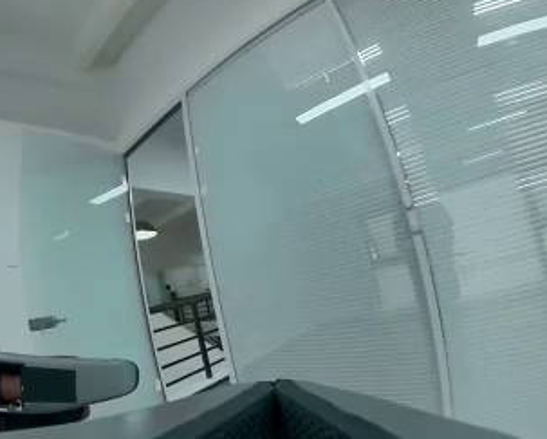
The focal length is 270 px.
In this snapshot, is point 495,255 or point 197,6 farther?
point 197,6

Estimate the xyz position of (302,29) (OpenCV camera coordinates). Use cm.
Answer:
(15.7, -107.8, 139.2)

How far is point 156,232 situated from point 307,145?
148.7cm

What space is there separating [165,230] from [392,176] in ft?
5.609

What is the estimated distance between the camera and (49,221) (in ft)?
5.884

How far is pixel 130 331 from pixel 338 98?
2.236 metres

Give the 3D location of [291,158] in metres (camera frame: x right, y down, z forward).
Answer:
(0.090, -0.313, 1.372)

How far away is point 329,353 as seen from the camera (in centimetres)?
118.6

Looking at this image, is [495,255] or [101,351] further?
[101,351]

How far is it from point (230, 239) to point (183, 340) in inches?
50.02

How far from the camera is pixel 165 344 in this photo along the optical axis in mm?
2105

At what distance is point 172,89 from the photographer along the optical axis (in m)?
2.007

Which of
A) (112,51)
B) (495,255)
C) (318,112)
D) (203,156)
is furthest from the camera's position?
(112,51)

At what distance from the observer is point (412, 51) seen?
105.8 centimetres

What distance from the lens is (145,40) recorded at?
93.90 inches

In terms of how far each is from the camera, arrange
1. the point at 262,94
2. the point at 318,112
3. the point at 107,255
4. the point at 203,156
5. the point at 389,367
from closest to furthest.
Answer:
the point at 389,367 < the point at 318,112 < the point at 262,94 < the point at 203,156 < the point at 107,255

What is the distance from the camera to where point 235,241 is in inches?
60.76

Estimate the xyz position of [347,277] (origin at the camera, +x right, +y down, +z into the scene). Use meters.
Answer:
(0.331, 0.255, 1.167)

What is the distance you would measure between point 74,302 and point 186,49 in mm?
2136

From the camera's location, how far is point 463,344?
873 millimetres

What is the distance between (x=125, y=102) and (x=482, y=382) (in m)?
3.375

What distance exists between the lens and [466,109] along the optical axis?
3.048 ft

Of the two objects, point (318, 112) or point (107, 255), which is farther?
point (107, 255)
